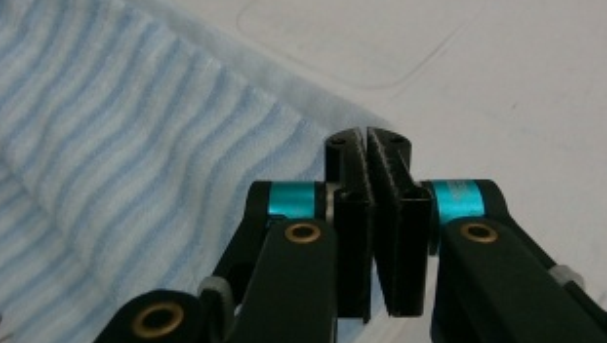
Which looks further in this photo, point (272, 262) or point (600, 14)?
point (600, 14)

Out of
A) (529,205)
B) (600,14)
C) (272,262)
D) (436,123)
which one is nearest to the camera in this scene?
(272,262)

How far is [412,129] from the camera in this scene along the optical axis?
0.732 feet

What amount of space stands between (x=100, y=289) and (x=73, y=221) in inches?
1.50

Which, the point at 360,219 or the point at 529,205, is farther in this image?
the point at 529,205

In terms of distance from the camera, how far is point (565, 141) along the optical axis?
0.672ft

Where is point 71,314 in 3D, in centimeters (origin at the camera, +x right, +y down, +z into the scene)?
(-10.1, 6.2, 19.2)

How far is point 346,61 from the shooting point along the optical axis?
0.262m

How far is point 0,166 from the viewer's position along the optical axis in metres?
0.253

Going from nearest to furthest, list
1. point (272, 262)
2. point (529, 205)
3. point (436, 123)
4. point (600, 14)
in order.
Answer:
1. point (272, 262)
2. point (529, 205)
3. point (436, 123)
4. point (600, 14)

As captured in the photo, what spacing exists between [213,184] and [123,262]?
2.06 inches

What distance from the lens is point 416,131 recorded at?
22.2 centimetres

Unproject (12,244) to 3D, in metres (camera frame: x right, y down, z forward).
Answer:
(-0.145, 0.036, 0.219)

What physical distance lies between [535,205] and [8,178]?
0.912ft

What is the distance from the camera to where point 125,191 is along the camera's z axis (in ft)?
0.678

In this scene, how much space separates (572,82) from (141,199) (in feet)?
0.770

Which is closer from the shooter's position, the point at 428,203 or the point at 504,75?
the point at 428,203

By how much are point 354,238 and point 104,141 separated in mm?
181

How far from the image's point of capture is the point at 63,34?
0.760 feet

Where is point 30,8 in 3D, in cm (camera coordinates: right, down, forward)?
(-15.1, -9.0, 23.4)

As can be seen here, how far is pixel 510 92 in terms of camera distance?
0.228 m

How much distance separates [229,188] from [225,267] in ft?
0.412

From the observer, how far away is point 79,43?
230 millimetres
